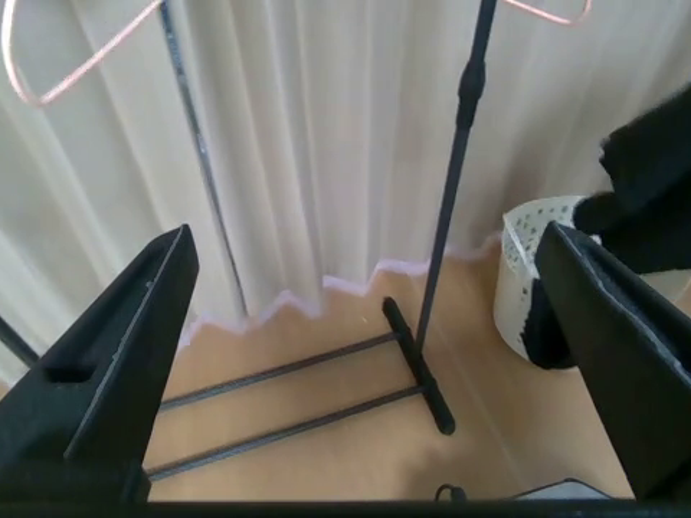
Input: Give me the range from the camera to the point at column 206, row 465. In cm, please.
Output: 109.8 cm
Input: Give me the range from the camera to the point at column 543, row 89. In cm, please.
Output: 110.8 cm
Input: Give me the range from the camera to the point at column 231, row 85. In cm, please.
Output: 83.9 cm
Input: Give me the range from the camera to the point at column 439, row 413. In cm, please.
Output: 115.8 cm
Input: Give me the range from the camera to the point at column 530, row 343. In cm, please.
Output: 105.4 cm
Input: Give me the range from the camera to the point at column 75, row 41. In cm, please.
Output: 72.8 cm
Input: How far back from the lens is the point at column 9, row 294 (cm)?
Output: 110.3 cm
Input: how far between the point at column 206, row 465 and the point at column 439, row 413
In cm, please.
Output: 57.0 cm
